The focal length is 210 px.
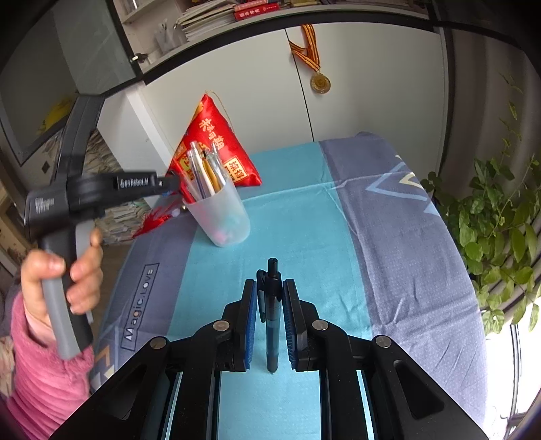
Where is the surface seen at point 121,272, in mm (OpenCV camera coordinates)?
(-297, 83, 340)

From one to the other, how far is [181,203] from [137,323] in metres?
0.27

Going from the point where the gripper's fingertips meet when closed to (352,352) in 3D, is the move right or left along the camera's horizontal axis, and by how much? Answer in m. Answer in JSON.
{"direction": "right", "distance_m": 0.027}

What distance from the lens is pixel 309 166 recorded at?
1.273 ft

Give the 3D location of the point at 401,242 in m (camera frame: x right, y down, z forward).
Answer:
(0.172, 0.014, 0.230)

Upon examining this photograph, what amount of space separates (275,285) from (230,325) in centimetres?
4.2

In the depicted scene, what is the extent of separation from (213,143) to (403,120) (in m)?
0.63

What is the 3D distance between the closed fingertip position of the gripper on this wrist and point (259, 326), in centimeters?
11.3

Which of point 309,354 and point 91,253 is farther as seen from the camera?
point 91,253

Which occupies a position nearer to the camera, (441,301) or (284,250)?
(441,301)

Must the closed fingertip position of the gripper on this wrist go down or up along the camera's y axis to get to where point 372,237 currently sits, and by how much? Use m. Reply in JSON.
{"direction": "up", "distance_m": 0.029}

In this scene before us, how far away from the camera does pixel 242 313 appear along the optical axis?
83 millimetres

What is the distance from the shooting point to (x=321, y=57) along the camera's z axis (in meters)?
0.43

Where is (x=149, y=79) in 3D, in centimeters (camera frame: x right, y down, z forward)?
(-41.4, -53.1, 49.3)

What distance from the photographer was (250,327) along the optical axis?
77mm

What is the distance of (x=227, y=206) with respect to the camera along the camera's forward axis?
0.26 metres

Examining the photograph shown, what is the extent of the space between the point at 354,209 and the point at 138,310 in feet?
1.22

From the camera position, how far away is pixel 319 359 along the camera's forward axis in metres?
0.06

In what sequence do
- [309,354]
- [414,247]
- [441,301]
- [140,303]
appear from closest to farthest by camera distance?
[309,354]
[441,301]
[414,247]
[140,303]

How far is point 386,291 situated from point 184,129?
0.76m

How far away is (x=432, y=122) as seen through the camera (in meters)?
0.50

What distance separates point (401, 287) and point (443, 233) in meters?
0.11

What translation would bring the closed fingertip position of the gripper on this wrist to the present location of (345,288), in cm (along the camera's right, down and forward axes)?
(8.5, 2.8, 9.0)

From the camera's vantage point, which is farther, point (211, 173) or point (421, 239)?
point (211, 173)

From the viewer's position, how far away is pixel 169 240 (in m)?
0.36

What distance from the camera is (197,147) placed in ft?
0.90

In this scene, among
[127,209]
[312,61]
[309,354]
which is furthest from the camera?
[127,209]
